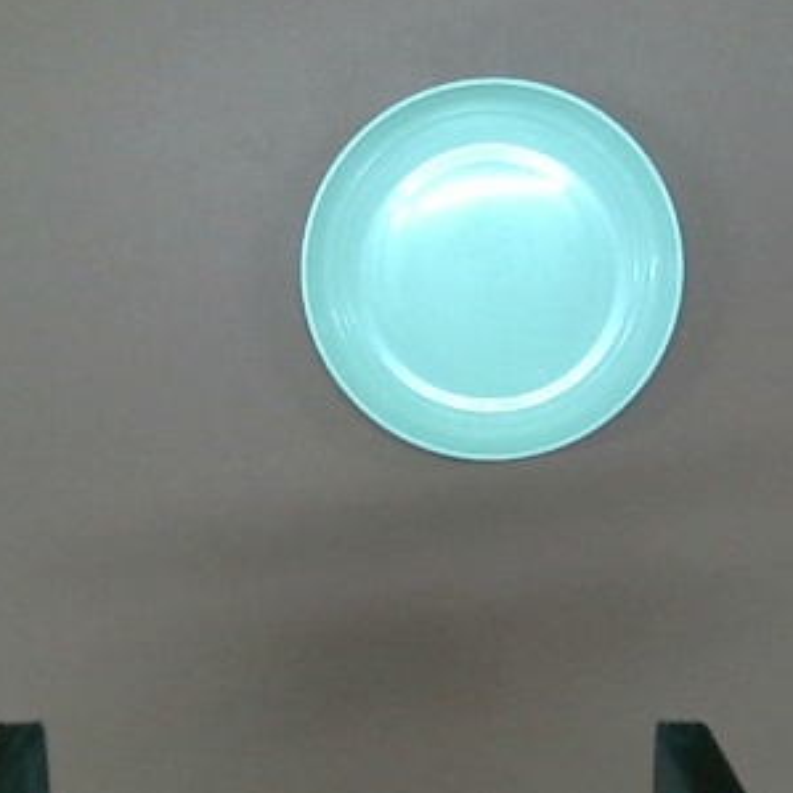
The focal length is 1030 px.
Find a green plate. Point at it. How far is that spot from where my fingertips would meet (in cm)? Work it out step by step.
Where the fingertips would meet: pixel (354, 745), depth ≈ 16.4 cm
Green plate: pixel (491, 266), depth ≈ 54.9 cm
Forward = object depth − fingertip depth = 54.9 − 16.4 = 38.5 cm
Right of the fingertips ≈ 4.9 cm
Down from the fingertips ≈ -11.0 cm
Total distance = √(forward² + right² + down²) = √(38.5² + 4.9² + (-11.0)²) = 40.3 cm
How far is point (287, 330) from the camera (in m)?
0.560
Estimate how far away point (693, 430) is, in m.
0.562
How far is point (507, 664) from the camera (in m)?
0.572
